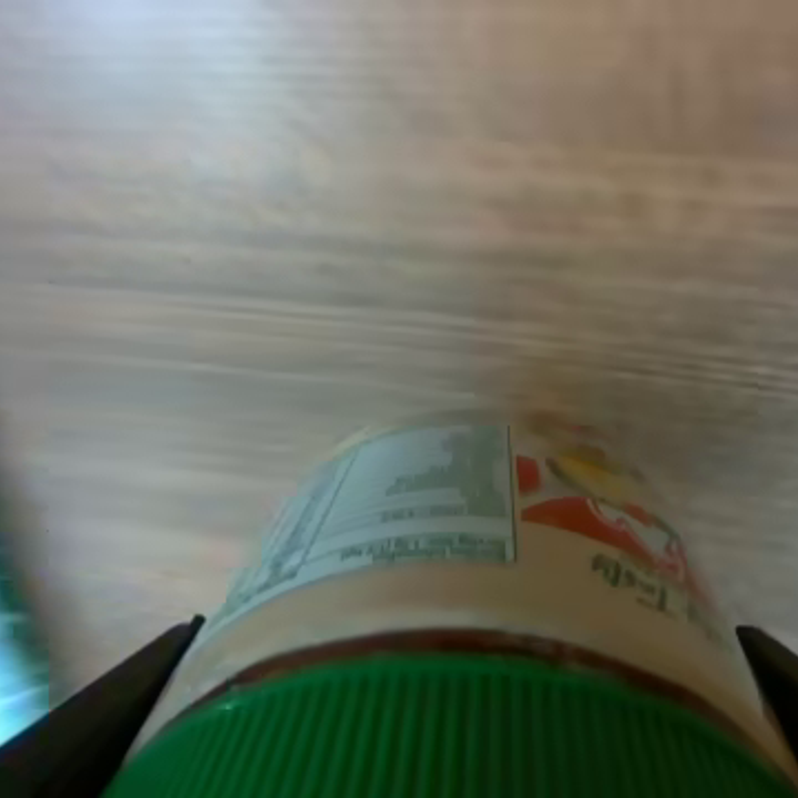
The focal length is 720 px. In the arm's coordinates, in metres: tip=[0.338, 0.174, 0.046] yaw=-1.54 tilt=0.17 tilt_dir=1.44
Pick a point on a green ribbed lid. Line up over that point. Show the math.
Green ribbed lid: pixel (413, 723)
Where the gripper would land: (518, 452)
Gap right in the image ≈ 0.002 m
Gap up in the image ≈ 0.024 m (measured parallel to the ground, though from here the point appears below the landing spot)
Image right, in the arm's axes = (cos(yaw), sin(yaw)) = (cos(-1.54), sin(-1.54)) = (0.031, -1.000)
Image up, in the arm's axes = (-sin(yaw), cos(yaw)) = (1.000, 0.031)
Move = gap right × image right + gap up × image up = 0.002 × (0.031, -1.000) + 0.024 × (1.000, 0.031) = (0.024, -0.001) m
Target = tip + move = (0.338, 0.174) + (0.024, -0.001) = (0.362, 0.173) m
Distance to move = √(0.024² + (-0.001)²) = 0.024 m
Already lined up (within 0.02 m)? 0.024 ≥ 0.02, so no
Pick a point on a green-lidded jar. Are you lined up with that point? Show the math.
Green-lidded jar: pixel (466, 641)
Where the gripper would land: (518, 452)
Gap right in the image ≈ 0.004 m
Gap up in the image ≈ 0.025 m (measured parallel to the ground, though from here the point appears below the landing spot)
Image right, in the arm's axes = (cos(yaw), sin(yaw)) = (cos(-1.54), sin(-1.54)) = (0.031, -1.000)
Image up, in the arm's axes = (-sin(yaw), cos(yaw)) = (1.000, 0.031)
Move = gap right × image right + gap up × image up = 0.004 × (0.031, -1.000) + 0.025 × (1.000, 0.031) = (0.025, -0.003) m
Target = tip + move = (0.338, 0.174) + (0.025, -0.003) = (0.363, 0.171) m
Distance to move = √(0.025² + (-0.003)²) = 0.025 m
Lined up (within 0.02 m)? 0.025 ≥ 0.02, so no
